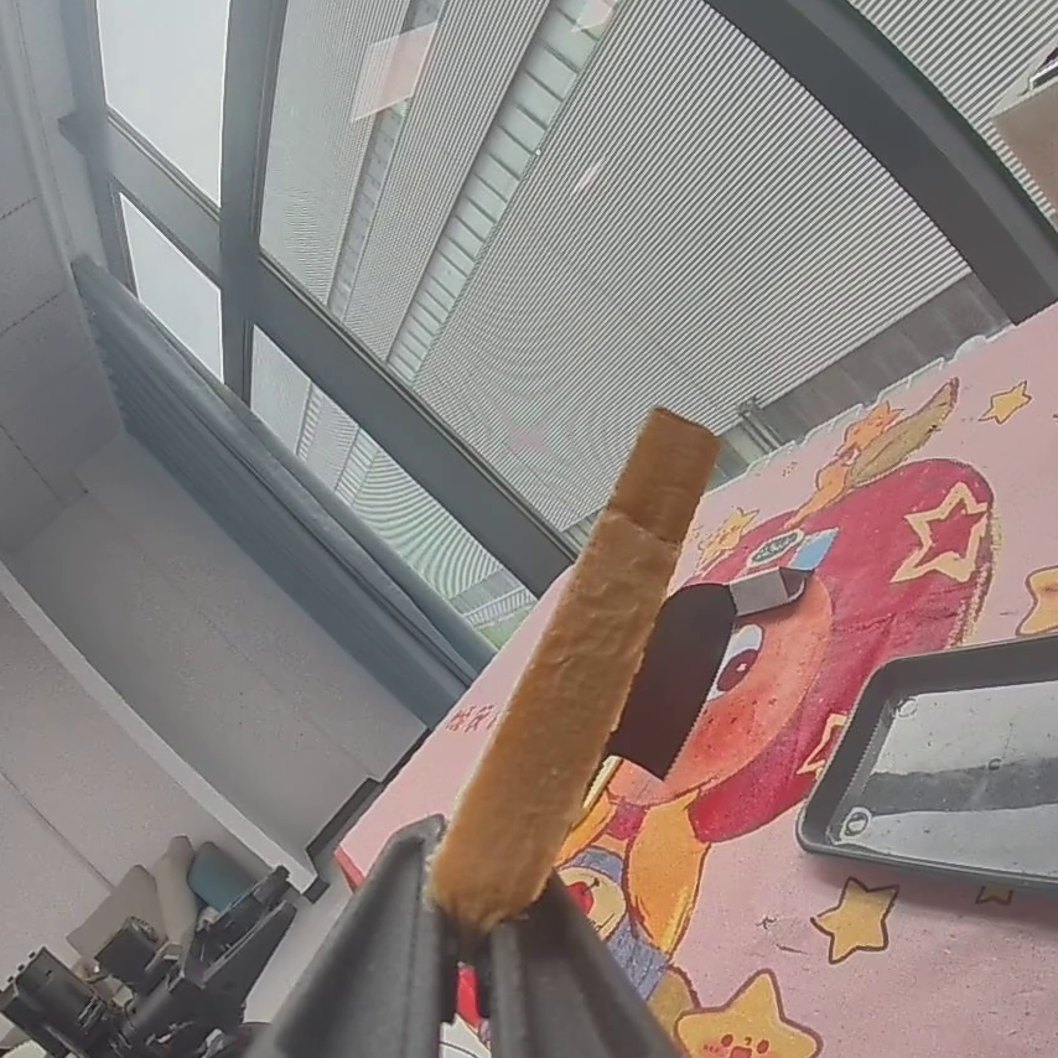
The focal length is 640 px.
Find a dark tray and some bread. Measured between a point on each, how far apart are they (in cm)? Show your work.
Dark tray: at (1037, 758), depth: about 18.0 cm
Bread: at (525, 792), depth: about 6.5 cm
Difference across the image: about 21.4 cm
Depth difference = 18.0 - 6.5 = 11.5 cm
Total distance = sqrt(difference across the image^2 + depth difference^2) = sqrt(21.4^2 + 11.5^2) = 24.3 cm
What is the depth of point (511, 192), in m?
1.108
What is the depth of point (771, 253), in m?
0.860
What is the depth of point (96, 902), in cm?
310.2
